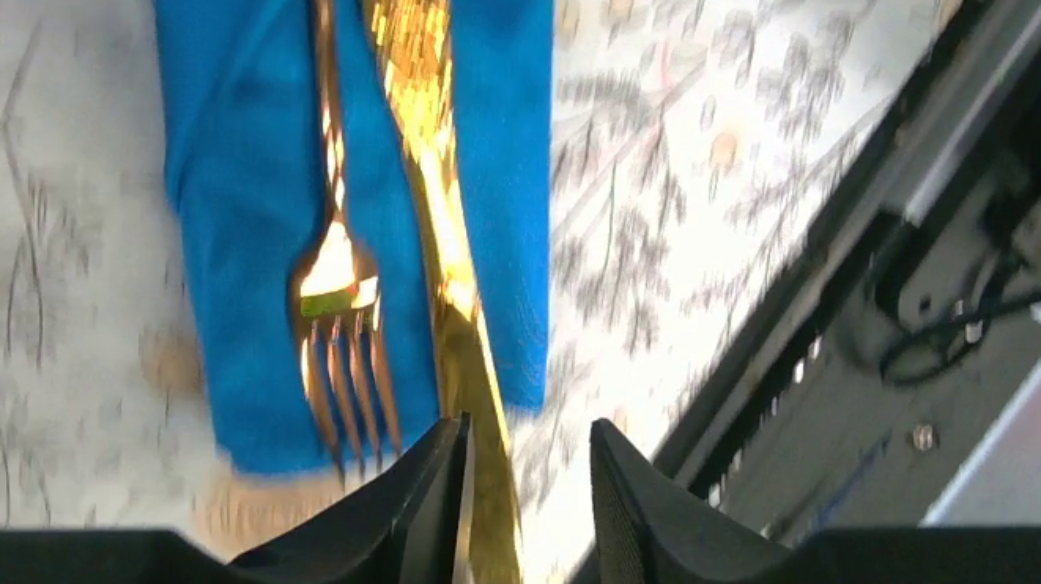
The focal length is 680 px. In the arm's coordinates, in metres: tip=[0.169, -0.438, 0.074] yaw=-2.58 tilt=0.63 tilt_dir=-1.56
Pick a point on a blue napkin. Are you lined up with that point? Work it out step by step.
Blue napkin: pixel (230, 2)
Where the gripper would land if lowered straight down: (476, 363)
Offset right in the image ~ -0.050 m
Offset up in the image ~ 0.087 m
Image right, in the arm's axes = (cos(yaw), sin(yaw)) = (cos(-2.58), sin(-2.58)) = (-0.846, -0.533)
Image up, in the arm's axes = (-sin(yaw), cos(yaw)) = (0.533, -0.846)
Move = offset right * image right + offset up * image up = -0.050 * (-0.846, -0.533) + 0.087 * (0.533, -0.846) = (0.089, -0.047) m
Target = tip + move = (0.169, -0.438) + (0.089, -0.047) = (0.258, -0.485) m
Length of the move = sqrt(0.089**2 + (-0.047)**2) = 0.101 m
Lined up (within 0.02 m)? 0.101 >= 0.02, so no
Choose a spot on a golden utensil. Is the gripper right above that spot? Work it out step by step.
Golden utensil: pixel (407, 3)
Where the gripper would land if lowered straight down: (476, 363)
Offset right in the image ~ -0.013 m
Offset up in the image ~ 0.088 m
Image right, in the arm's axes = (cos(yaw), sin(yaw)) = (cos(-2.58), sin(-2.58)) = (-0.846, -0.533)
Image up, in the arm's axes = (-sin(yaw), cos(yaw)) = (0.533, -0.846)
Move = offset right * image right + offset up * image up = -0.013 * (-0.846, -0.533) + 0.088 * (0.533, -0.846) = (0.058, -0.068) m
Target = tip + move = (0.169, -0.438) + (0.058, -0.068) = (0.227, -0.506) m
Length of the move = sqrt(0.058**2 + (-0.068)**2) = 0.089 m
Lined up (within 0.02 m)? 0.089 >= 0.02, so no
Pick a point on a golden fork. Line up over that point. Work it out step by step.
Golden fork: pixel (336, 277)
Where the gripper would land if lowered straight down: (476, 363)
Offset right in the image ~ -0.034 m
Offset up in the image ~ 0.026 m
Image right, in the arm's axes = (cos(yaw), sin(yaw)) = (cos(-2.58), sin(-2.58)) = (-0.846, -0.533)
Image up, in the arm's axes = (-sin(yaw), cos(yaw)) = (0.533, -0.846)
Move = offset right * image right + offset up * image up = -0.034 * (-0.846, -0.533) + 0.026 * (0.533, -0.846) = (0.043, -0.004) m
Target = tip + move = (0.169, -0.438) + (0.043, -0.004) = (0.212, -0.442) m
Length of the move = sqrt(0.043**2 + (-0.004)**2) = 0.043 m
Lined up to begin with (within 0.02 m)? 0.043 >= 0.02, so no
